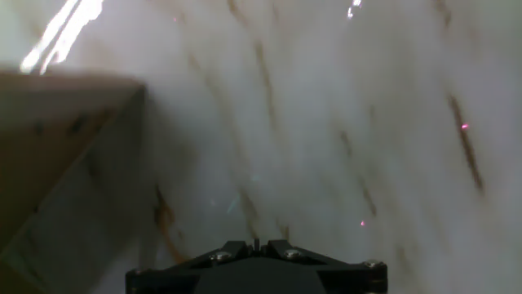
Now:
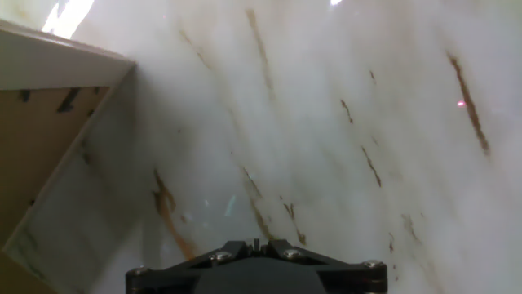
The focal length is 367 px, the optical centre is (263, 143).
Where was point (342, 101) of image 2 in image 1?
[342, 134]
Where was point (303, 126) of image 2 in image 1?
[302, 154]
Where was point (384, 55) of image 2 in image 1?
[385, 92]
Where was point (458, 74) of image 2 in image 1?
[457, 116]
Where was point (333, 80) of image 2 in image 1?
[335, 112]
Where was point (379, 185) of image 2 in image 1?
[373, 213]
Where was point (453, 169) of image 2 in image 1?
[444, 207]
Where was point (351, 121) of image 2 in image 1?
[349, 153]
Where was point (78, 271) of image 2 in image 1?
[76, 277]
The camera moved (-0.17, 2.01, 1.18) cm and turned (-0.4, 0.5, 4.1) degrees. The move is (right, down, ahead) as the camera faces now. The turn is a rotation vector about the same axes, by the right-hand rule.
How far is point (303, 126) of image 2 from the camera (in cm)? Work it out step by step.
In image 1: (302, 154)
Lens distortion: small
Corrected for the turn = (302, 154) rotated by (0.4, -0.5, -4.1) degrees = (299, 149)
Disparity in y = 149 - 126 = 23 px
Pixels from centre = 149 - 143 = 6 px
Depth = (focal length * move down - pixels from centre * move ahead) / disparity = (367 * 2.01 - 6 * 1.18) / 23 = (737.67 - 7.08) / 23 = 730.59 / 23 = 31.8 cm
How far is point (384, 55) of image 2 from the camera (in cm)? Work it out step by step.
In image 1: (385, 92)
Lens distortion: small
Corrected for the turn = (385, 92) rotated by (0.4, -0.5, -4.1) degrees = (378, 81)
Disparity in y = 81 - 55 = 26 px
Pixels from centre = 81 - 143 = -62 px
Depth = (focal length * move down - pixels from centre * move ahead) / disparity = (367 * 2.01 - (-62) * 1.18) / 26 = (737.67 - (-73.16)) / 26 = 810.83 / 26 = 31.2 cm
